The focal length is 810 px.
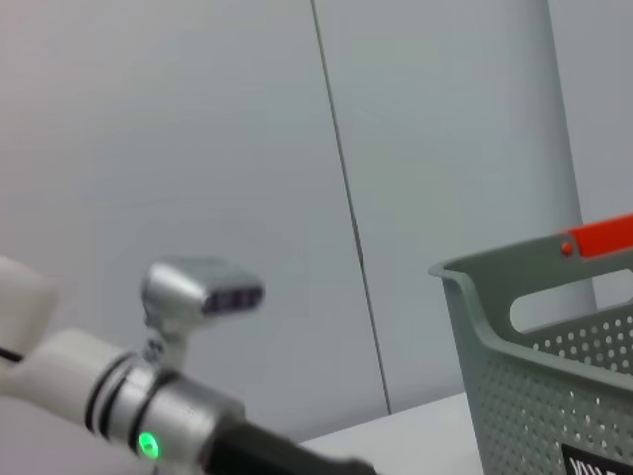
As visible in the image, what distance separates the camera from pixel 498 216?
0.910m

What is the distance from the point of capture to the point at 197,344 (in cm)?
82.5

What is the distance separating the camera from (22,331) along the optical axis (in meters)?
0.532

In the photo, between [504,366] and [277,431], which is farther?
[277,431]

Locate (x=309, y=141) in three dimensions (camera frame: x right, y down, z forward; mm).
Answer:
(-7, -99, 838)

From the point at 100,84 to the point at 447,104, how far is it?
0.358 m

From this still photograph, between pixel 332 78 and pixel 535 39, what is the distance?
0.797ft

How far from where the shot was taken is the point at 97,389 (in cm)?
49.7

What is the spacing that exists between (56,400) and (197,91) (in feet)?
1.257

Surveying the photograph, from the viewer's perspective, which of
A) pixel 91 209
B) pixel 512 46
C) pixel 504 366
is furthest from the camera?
pixel 512 46

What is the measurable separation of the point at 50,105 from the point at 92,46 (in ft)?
0.220

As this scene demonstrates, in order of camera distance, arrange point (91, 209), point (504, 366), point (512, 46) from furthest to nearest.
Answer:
point (512, 46)
point (91, 209)
point (504, 366)

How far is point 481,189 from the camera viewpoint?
35.45 inches

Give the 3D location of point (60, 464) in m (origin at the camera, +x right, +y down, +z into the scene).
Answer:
(-0.238, 0.212, 0.790)

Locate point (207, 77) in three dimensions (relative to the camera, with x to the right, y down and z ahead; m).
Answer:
(-0.106, -0.156, 0.802)

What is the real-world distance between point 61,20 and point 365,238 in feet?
1.189

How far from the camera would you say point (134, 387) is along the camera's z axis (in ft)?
1.624

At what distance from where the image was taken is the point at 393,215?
0.873 m

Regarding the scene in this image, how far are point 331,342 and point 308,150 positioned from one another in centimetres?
20.4

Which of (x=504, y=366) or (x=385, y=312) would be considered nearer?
(x=504, y=366)

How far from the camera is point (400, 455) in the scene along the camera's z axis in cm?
74.3

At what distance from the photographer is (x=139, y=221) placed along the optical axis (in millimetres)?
797
